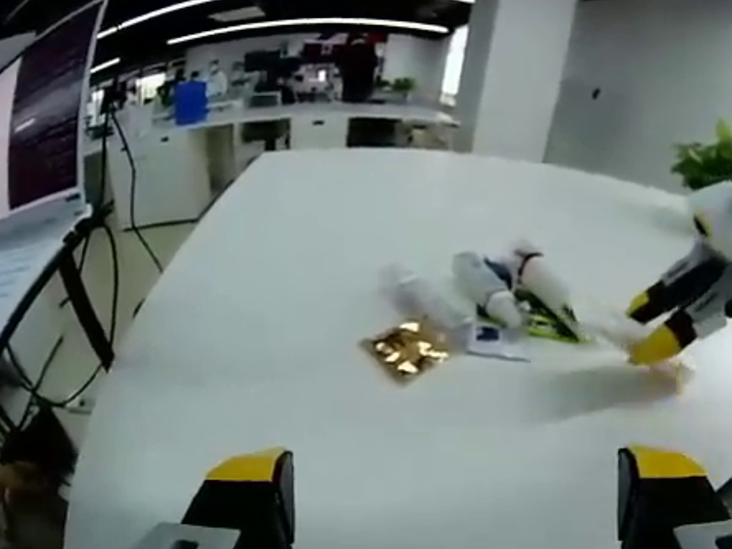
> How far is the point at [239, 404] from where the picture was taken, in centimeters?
26.4 centimeters.
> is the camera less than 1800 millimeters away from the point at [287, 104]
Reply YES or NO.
NO.
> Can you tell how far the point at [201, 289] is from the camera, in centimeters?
40.8 centimeters.
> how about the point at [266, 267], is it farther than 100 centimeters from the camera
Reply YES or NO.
NO.
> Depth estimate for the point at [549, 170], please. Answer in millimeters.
1068 millimeters.
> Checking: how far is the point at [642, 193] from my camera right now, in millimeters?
1028 millimeters.
